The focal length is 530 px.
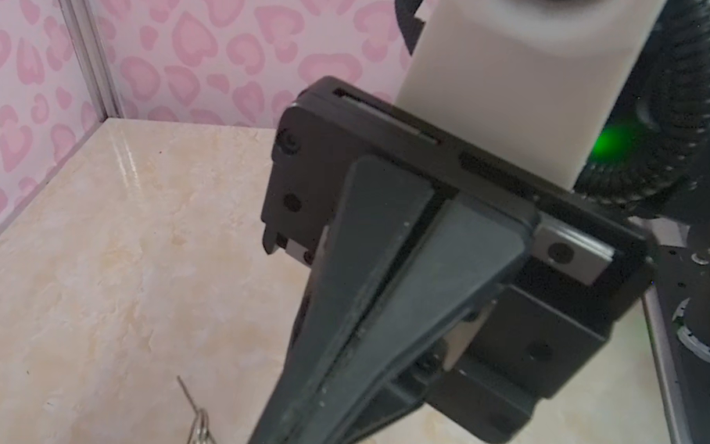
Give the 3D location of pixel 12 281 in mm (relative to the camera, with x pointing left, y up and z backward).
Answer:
(396, -63, -537)

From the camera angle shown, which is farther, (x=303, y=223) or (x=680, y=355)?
(x=680, y=355)

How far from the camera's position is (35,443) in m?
0.40

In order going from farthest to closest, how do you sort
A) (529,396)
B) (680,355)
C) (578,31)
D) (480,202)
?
(680,355) → (529,396) → (480,202) → (578,31)

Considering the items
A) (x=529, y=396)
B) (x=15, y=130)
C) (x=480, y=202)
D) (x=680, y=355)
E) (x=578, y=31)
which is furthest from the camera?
(x=15, y=130)

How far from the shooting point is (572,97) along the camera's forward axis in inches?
5.33

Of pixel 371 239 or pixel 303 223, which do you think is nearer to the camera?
pixel 371 239

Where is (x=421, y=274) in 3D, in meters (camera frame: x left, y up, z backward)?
(-0.013, -0.012, -0.124)

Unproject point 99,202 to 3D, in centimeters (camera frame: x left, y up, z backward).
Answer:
(33.8, 2.4, -64.3)

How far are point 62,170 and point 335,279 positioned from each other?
72.2cm

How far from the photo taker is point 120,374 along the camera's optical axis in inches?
17.84

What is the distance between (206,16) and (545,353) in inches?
28.21

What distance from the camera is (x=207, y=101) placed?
2.713ft

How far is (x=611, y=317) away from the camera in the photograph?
0.490 feet

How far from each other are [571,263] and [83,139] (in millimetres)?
807

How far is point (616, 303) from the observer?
0.15 metres

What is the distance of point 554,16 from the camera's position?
114mm

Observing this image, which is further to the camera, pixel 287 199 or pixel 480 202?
pixel 287 199

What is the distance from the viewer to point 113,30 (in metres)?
0.78

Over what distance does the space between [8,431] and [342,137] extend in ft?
1.46

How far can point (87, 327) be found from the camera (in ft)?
1.62

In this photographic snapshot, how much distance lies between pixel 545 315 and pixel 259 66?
69.9 centimetres

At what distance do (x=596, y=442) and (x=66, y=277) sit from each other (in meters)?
0.52
